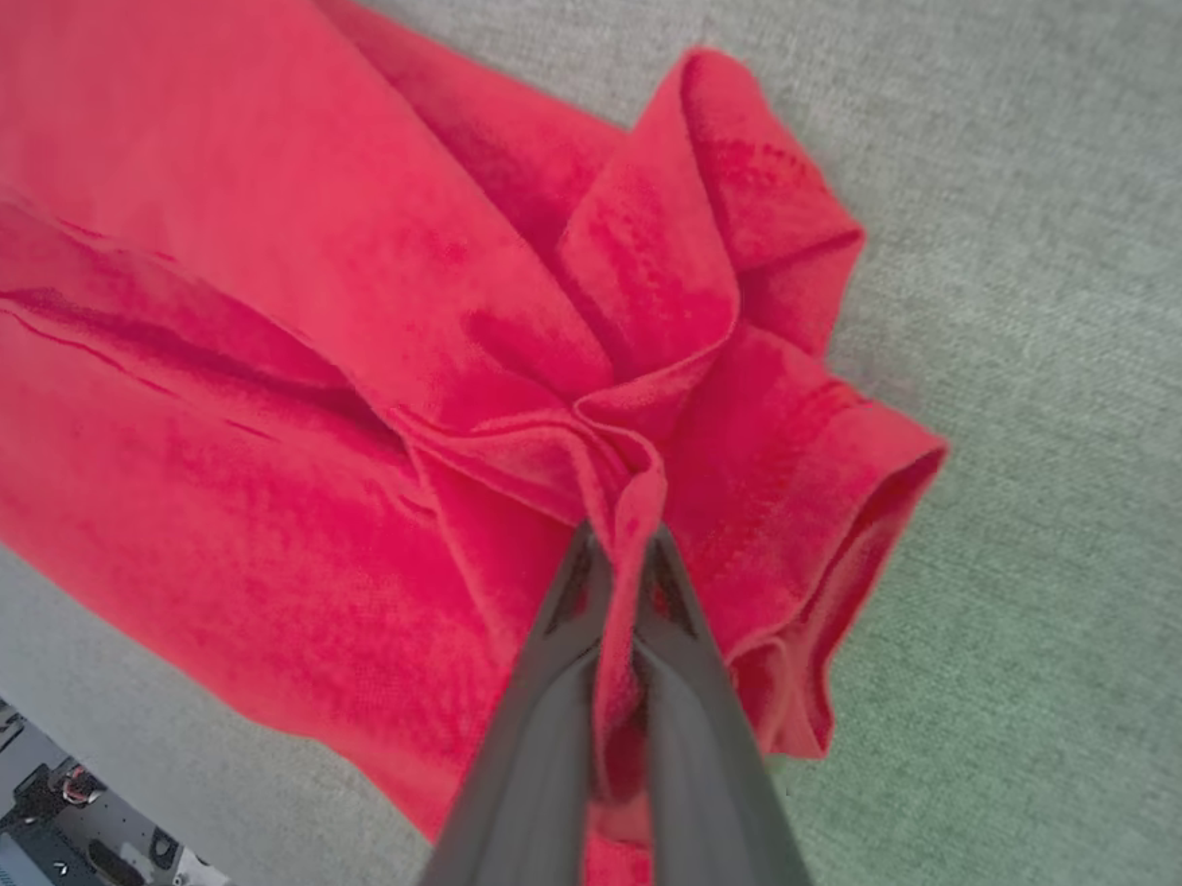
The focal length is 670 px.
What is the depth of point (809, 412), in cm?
10.7
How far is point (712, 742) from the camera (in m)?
0.06
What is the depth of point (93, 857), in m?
0.51
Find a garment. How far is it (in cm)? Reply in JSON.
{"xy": [275, 309], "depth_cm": 13.4}
